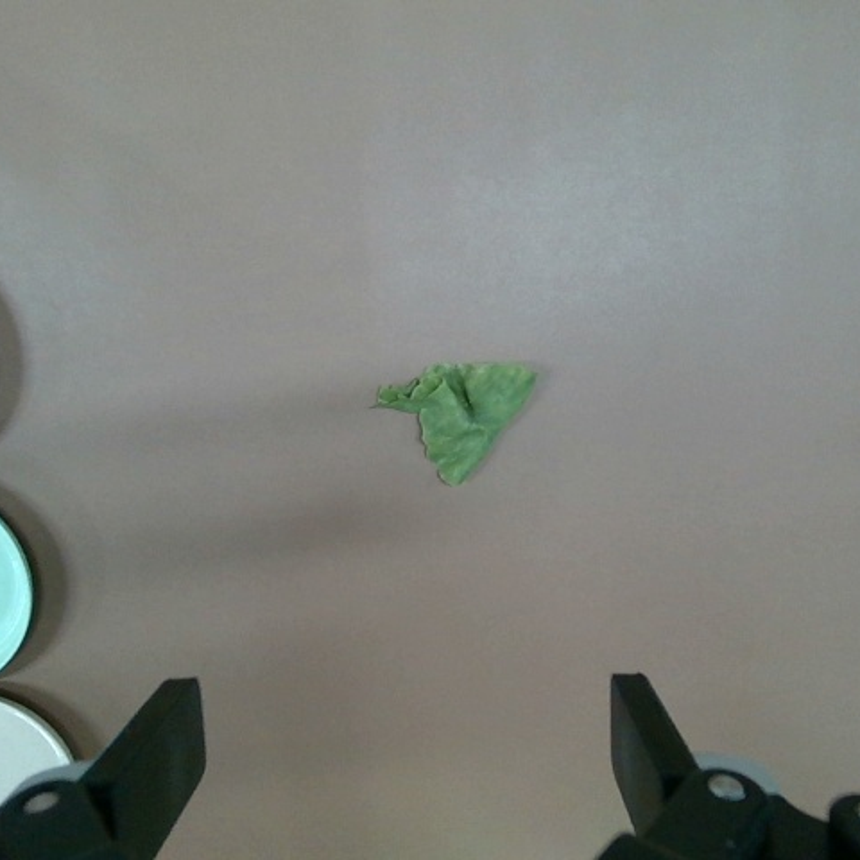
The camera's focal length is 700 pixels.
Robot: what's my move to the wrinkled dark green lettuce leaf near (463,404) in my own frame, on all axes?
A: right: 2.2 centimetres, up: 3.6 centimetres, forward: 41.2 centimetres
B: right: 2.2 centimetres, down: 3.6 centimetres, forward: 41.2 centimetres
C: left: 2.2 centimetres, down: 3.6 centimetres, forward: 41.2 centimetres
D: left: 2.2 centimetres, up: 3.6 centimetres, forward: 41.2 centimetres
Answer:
A
